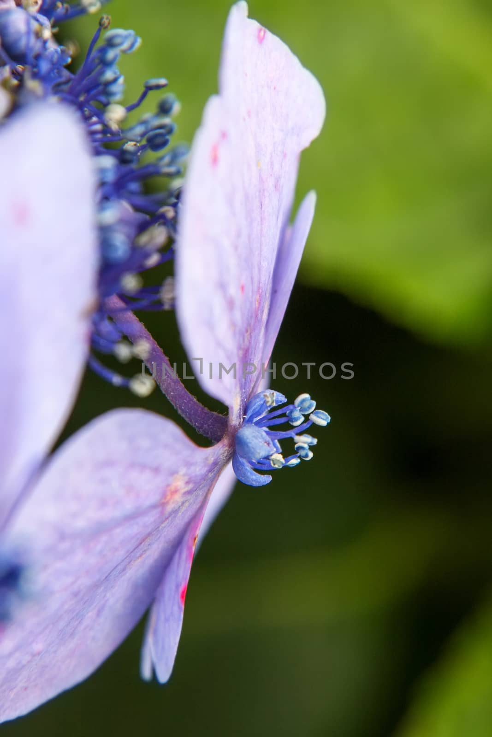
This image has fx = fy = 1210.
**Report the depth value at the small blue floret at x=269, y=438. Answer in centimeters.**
8.9 centimeters

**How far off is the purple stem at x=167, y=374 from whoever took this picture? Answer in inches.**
3.4 inches

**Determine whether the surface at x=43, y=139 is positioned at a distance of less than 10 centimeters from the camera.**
Yes

